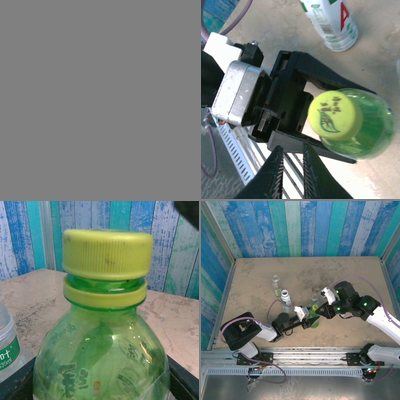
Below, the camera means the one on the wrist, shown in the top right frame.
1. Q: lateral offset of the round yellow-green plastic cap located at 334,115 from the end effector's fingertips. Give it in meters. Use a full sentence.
The left/right gap between the gripper fingers and the round yellow-green plastic cap located at 334,115 measures 0.024 meters right.
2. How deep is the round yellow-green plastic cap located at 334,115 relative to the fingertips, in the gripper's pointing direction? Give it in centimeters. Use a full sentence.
Along the gripper's pointing direction, the round yellow-green plastic cap located at 334,115 lies ahead of the fingertips by 1.1 centimeters.
